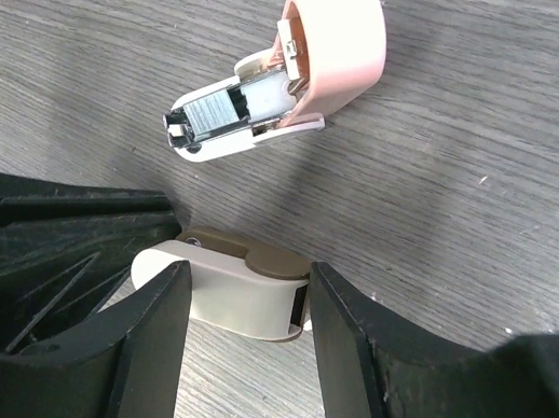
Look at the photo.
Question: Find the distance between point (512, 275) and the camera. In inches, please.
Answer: 5.5 inches

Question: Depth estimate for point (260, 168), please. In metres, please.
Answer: 0.168 metres

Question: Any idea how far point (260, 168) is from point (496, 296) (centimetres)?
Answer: 9.5 centimetres

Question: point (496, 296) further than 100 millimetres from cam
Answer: yes

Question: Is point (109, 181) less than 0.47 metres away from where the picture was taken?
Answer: yes

